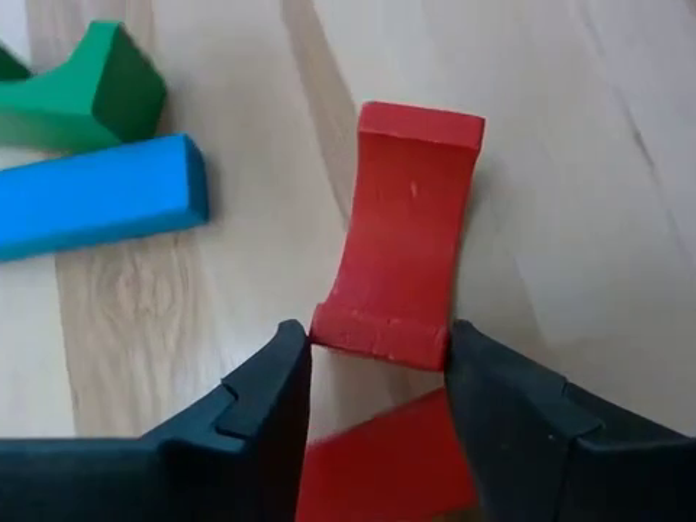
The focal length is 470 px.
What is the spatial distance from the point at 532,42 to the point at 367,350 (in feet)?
0.365

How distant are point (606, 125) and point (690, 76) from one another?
0.030 metres

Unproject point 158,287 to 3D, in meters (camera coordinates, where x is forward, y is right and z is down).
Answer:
(0.139, -0.057, 0.008)

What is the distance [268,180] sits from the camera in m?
0.144

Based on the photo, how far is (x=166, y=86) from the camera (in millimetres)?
152

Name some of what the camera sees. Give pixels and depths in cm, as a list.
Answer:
- red block (398, 218): 12.4 cm
- blue bar (74, 196): 13.0 cm
- green arch block (32, 90): 12.4 cm

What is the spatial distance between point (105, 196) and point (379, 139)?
0.078 metres

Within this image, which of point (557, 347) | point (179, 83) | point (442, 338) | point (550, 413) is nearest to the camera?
point (550, 413)

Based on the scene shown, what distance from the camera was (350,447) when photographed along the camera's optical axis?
112mm

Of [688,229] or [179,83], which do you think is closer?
[688,229]

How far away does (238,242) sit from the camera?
0.460 ft

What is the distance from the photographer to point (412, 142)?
113mm

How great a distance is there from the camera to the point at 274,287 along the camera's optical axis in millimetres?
136

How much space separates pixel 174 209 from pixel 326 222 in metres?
0.043

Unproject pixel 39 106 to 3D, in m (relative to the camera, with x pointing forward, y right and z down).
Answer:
(0.122, -0.083, -0.041)

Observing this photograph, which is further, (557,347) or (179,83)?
(179,83)

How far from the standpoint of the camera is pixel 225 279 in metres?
0.138

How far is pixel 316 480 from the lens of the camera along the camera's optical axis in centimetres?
11.0
